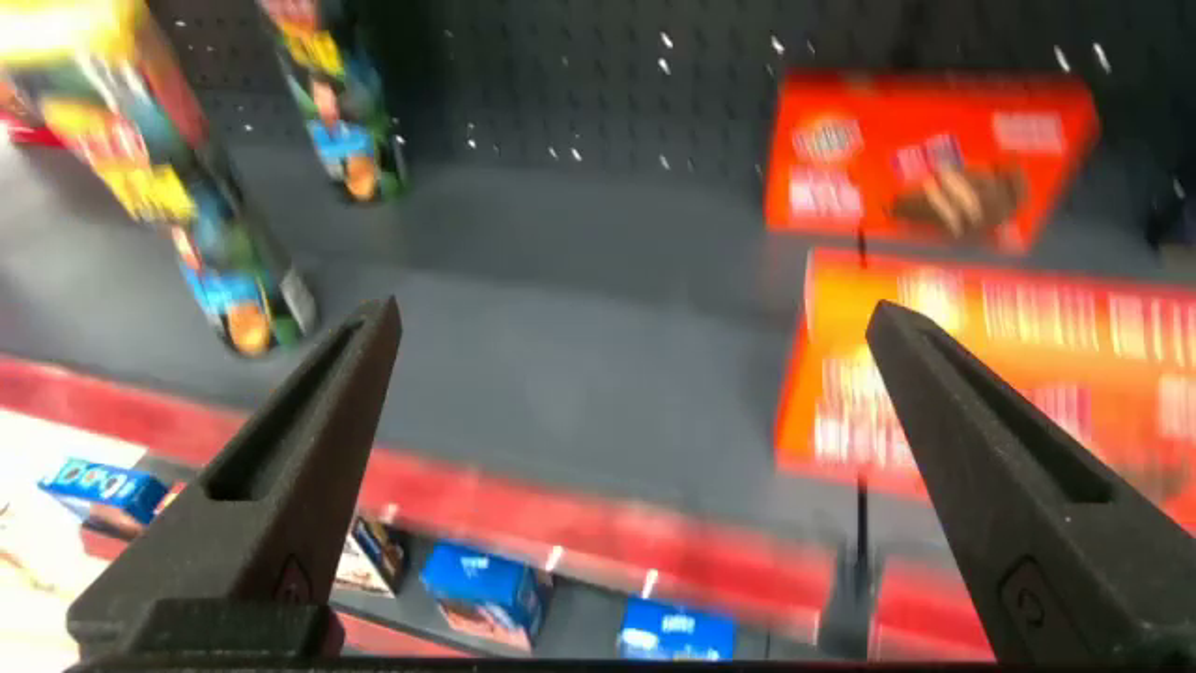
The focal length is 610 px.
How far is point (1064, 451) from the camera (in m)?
0.082
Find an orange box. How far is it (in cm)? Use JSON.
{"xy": [920, 157], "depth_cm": 40.3}
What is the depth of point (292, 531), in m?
0.077
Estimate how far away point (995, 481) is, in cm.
8.4
